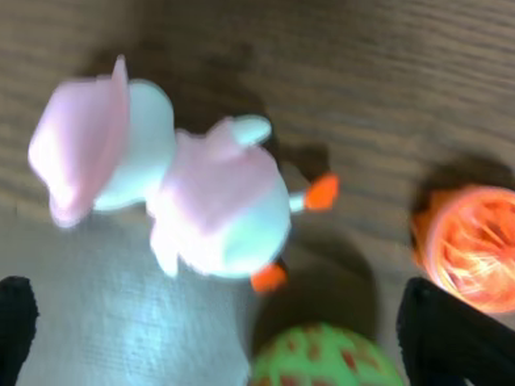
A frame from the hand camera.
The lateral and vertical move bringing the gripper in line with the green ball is 4 centimeters right and 7 centimeters down.
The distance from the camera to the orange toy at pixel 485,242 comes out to 17 centimeters.
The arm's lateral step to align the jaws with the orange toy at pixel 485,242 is 11 centimeters right.
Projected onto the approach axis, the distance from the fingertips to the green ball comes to 4 centimeters.
